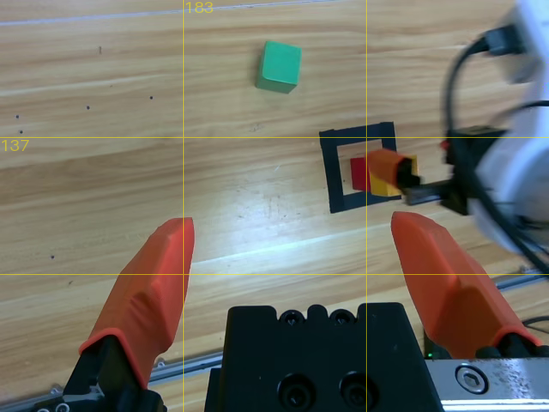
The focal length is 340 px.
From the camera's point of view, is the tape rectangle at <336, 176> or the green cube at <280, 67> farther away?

tape rectangle

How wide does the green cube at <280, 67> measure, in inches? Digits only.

1.8

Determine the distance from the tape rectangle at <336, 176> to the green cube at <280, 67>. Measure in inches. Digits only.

5.8

